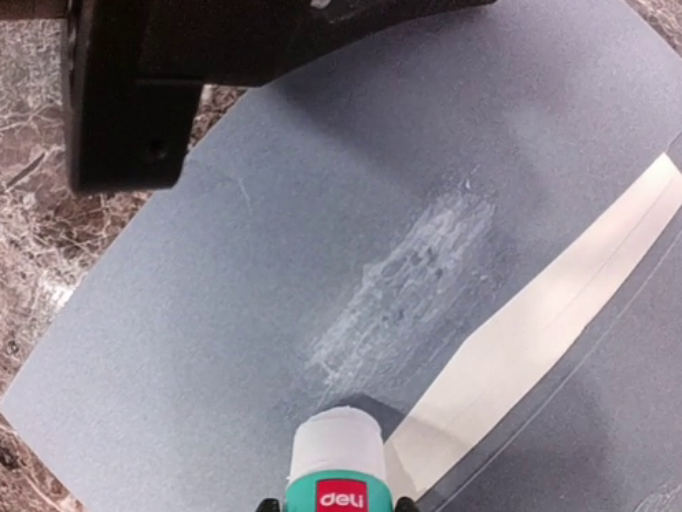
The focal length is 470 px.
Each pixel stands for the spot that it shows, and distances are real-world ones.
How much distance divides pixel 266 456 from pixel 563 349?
0.080m

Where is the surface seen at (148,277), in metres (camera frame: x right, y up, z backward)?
(-0.049, -0.005, -0.114)

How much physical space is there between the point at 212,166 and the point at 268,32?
0.249 ft

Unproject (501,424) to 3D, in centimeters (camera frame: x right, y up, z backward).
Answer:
(4.0, -4.2, -10.8)

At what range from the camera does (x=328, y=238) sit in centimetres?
11.2

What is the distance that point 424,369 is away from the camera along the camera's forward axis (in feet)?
0.359

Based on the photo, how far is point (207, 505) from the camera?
0.111m

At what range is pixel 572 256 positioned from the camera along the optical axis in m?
0.109

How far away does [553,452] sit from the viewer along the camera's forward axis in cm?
10.7

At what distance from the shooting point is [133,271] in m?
0.114

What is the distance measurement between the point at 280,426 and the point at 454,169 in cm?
7.6

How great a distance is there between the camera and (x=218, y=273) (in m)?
0.113

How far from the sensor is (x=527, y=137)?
0.111 m

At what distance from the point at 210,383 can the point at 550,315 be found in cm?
8.7

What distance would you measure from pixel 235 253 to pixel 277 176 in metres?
0.021

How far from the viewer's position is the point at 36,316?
115 mm

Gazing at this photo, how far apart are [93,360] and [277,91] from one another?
0.087 metres

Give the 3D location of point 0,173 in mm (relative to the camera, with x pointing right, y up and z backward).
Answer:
(-105, 27, -118)
